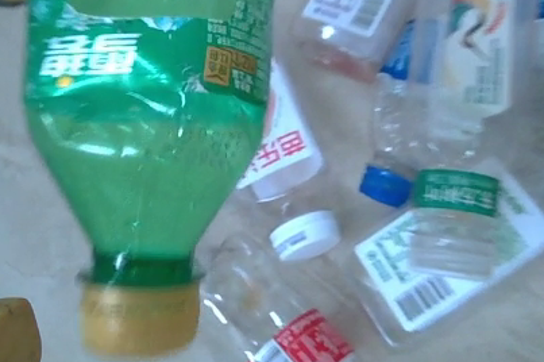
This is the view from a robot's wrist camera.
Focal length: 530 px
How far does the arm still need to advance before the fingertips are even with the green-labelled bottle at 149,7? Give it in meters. 0.056 m
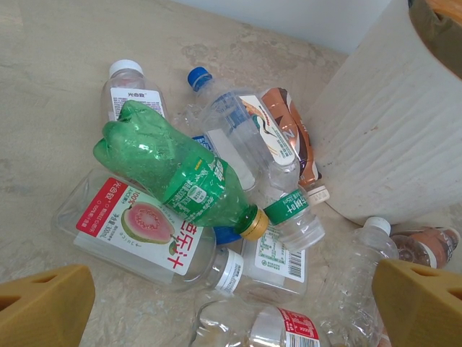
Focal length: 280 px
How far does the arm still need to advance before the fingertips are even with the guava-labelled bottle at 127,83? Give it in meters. 0.253 m
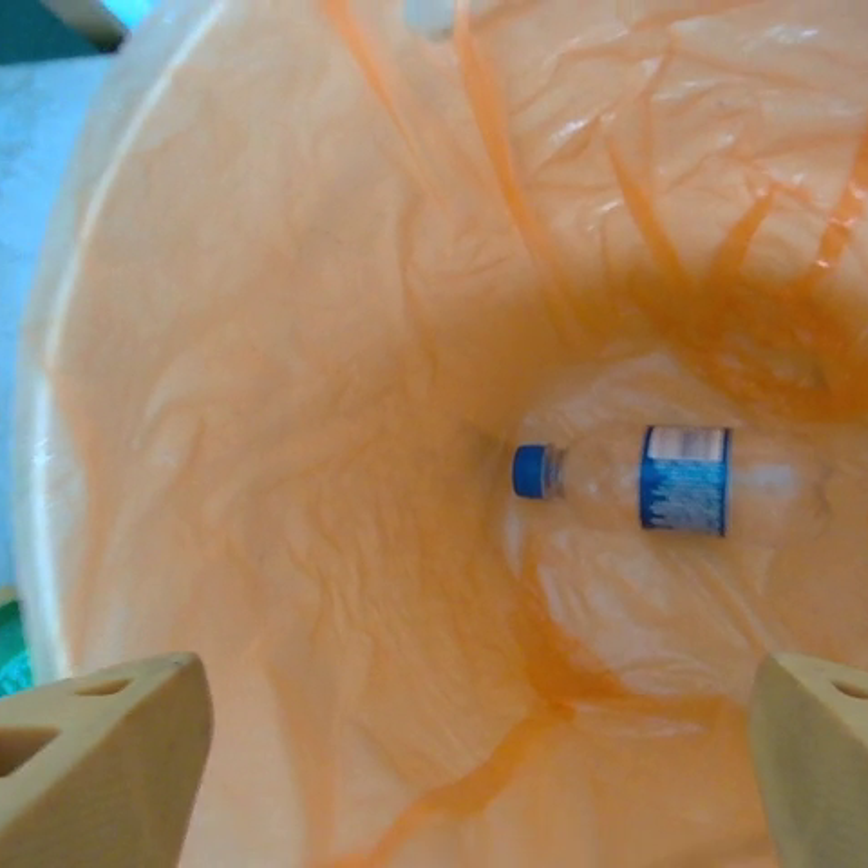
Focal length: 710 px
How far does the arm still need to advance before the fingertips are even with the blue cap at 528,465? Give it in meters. 0.273 m
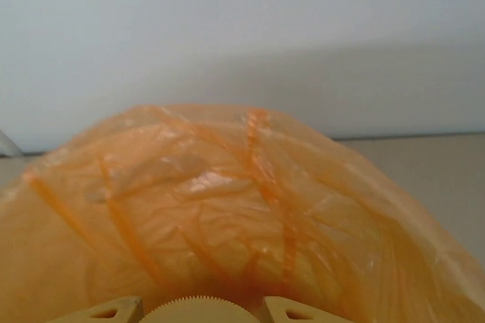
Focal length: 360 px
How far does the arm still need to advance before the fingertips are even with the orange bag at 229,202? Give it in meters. 0.161 m
